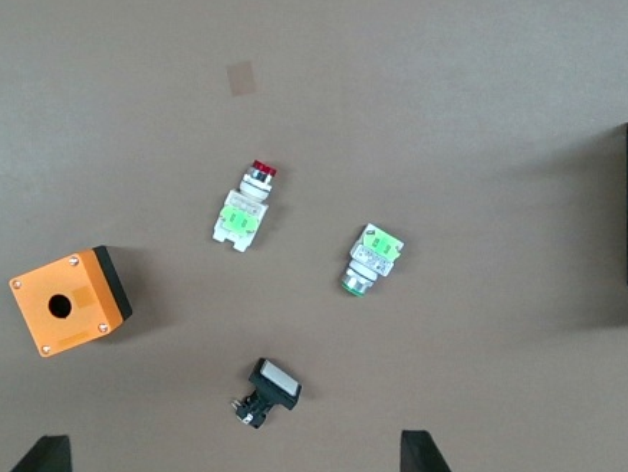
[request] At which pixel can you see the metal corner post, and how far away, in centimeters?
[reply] not visible
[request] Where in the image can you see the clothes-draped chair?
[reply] not in the image
